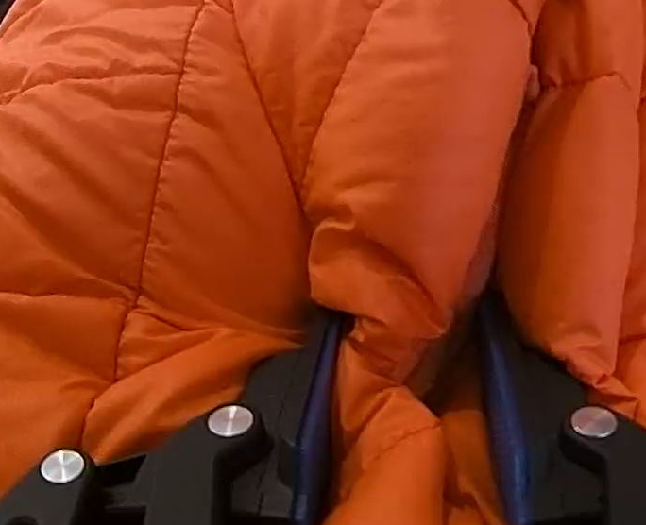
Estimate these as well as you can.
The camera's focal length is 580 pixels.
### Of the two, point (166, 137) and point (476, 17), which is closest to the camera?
point (476, 17)

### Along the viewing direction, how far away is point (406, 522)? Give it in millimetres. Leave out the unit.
75

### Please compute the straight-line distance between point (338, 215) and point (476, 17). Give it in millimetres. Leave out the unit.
43

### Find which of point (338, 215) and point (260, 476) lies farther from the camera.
point (338, 215)

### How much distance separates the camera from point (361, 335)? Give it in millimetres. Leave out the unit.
101

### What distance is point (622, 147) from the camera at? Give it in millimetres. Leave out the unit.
96

